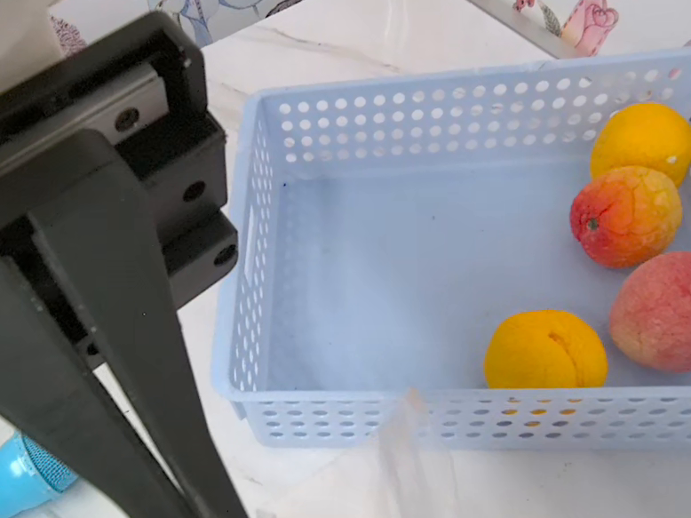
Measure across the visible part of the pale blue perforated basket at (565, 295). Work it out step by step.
Physical span ≈ 25.6 cm
Endpoints: (563, 60), (567, 449)
Span in the image = √((567 - 563)² + (449 - 60)²) = 389 px
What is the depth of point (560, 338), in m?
0.341
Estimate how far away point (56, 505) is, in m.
0.395
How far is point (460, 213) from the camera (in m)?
0.468
